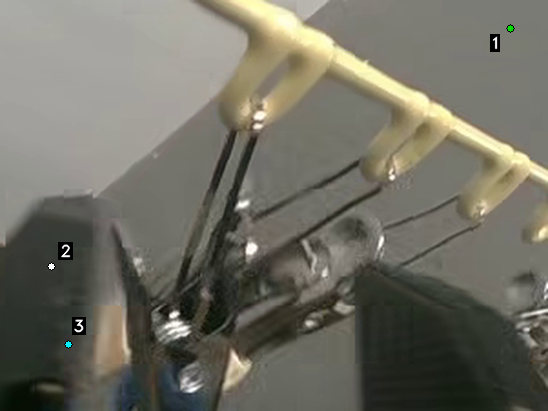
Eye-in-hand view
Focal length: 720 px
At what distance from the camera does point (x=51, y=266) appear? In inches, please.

2.9 inches

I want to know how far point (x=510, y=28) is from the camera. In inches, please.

35.6 inches

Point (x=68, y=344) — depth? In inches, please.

2.5 inches

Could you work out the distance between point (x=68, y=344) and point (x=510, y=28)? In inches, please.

36.2 inches

